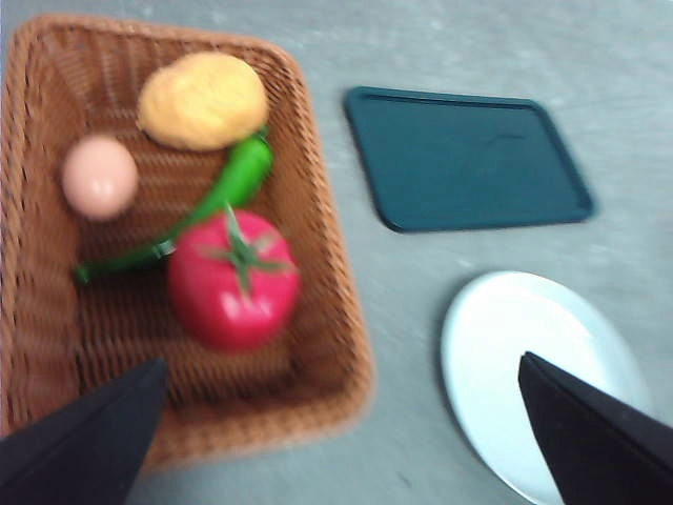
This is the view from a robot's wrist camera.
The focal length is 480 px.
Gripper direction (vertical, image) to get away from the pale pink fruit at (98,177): down.
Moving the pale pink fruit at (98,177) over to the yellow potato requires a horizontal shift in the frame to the right.
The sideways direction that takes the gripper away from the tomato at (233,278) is right.
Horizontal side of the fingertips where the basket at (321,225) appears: left
